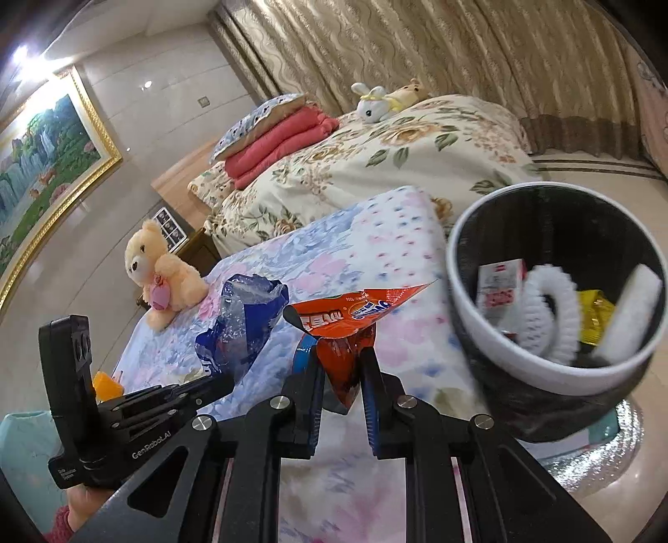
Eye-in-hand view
closest to cam between pixel (x=412, y=341) and pixel (x=426, y=72)?

pixel (x=412, y=341)

Could you check if pixel (x=164, y=129) is closer to the camera than 3 meters?

yes

So how far away from us is pixel (x=317, y=253) in this picture?

0.361 meters

Looking at this photo, is pixel (x=478, y=370) or pixel (x=263, y=268) farther from where the picture was taken?

pixel (x=263, y=268)

From where this photo was taken, how far away is pixel (x=459, y=102)?

0.674 meters

How far does pixel (x=164, y=129) sit from pixel (x=317, y=253)?

1.804 meters

